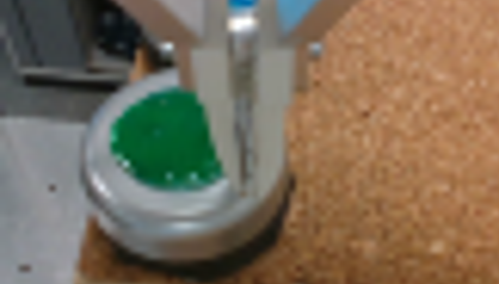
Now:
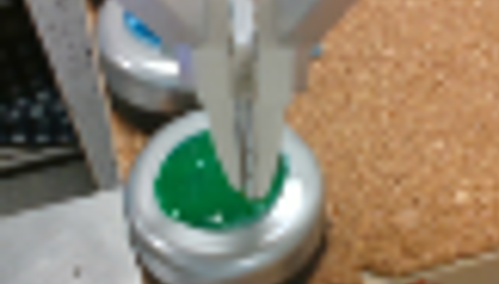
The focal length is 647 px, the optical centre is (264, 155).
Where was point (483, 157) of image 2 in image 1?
[482, 216]
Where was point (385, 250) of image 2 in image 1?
[331, 270]
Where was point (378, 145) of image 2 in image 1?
[378, 165]
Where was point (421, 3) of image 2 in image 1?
out of view
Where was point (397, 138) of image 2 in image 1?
[400, 165]
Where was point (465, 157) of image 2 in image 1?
[463, 209]
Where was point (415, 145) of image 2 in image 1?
[416, 178]
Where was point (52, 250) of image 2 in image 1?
hidden
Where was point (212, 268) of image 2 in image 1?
[131, 220]
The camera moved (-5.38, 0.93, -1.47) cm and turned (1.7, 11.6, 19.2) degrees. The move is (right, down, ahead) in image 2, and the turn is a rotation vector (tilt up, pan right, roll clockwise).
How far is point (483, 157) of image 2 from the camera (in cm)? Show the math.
In image 1: (482, 216)
Lens distortion: small
Corrected for the turn = (482, 216) rotated by (-1.7, -11.6, -19.2) degrees = (357, 181)
Parallax in x = 357 - 483 = -126 px
Pixels from centre = 357 - 264 = 93 px
Depth = (focal length * move right - pixels from centre * move ahead) / parallax = (647 * (-5.38) - 93 * (-1.47)) / (-126) = (-3480.86 - (-136.71)) / (-126) = -3344.15 / (-126) = 26.5 cm
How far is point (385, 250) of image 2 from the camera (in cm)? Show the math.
In image 1: (331, 270)
Lens distortion: small
Corrected for the turn = (331, 270) rotated by (-1.7, -11.6, -19.2) degrees = (239, 282)
Parallax in x = 239 - 385 = -146 px
Pixels from centre = 239 - 264 = -25 px
Depth = (focal length * move right - pixels from centre * move ahead) / parallax = (647 * (-5.38) - (-25) * (-1.47)) / (-146) = (-3480.86 - 36.75) / (-146) = -3517.61 / (-146) = 24.1 cm
